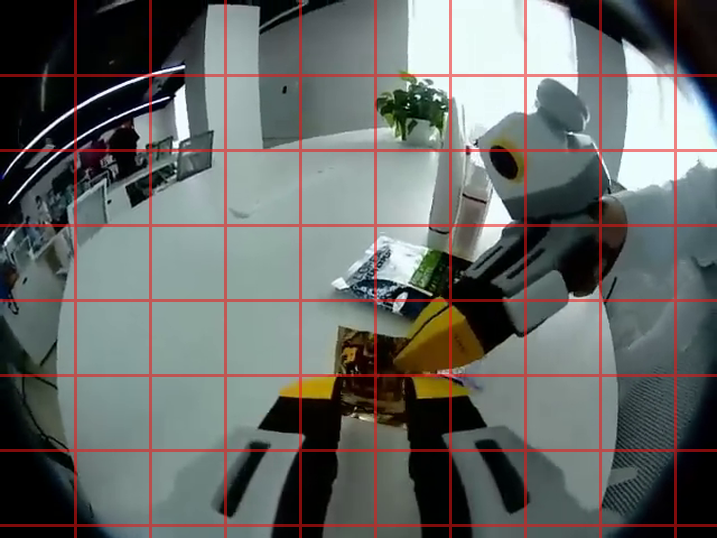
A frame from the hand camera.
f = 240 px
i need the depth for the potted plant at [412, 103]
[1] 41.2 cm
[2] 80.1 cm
[2] 80.1 cm

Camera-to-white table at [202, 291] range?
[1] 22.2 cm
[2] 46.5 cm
[1] 22.2 cm

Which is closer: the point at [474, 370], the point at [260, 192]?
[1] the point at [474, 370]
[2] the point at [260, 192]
[1] the point at [474, 370]

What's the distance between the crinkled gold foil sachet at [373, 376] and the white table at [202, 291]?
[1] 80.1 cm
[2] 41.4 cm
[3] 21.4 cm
[3] 21.4 cm

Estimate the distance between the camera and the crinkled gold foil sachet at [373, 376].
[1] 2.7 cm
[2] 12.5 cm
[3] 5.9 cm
[2] 12.5 cm

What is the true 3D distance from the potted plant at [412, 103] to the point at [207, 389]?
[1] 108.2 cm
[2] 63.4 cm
[1] 108.2 cm

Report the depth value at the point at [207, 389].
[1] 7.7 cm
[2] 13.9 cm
[2] 13.9 cm

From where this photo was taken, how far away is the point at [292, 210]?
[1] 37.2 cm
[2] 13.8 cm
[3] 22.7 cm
[1] 37.2 cm

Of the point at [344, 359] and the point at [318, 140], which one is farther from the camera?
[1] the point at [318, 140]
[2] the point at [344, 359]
[1] the point at [318, 140]

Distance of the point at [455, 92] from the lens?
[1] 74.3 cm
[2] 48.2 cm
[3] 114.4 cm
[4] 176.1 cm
[4] 176.1 cm

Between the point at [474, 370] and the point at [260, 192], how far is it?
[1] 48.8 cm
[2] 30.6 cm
[1] 48.8 cm

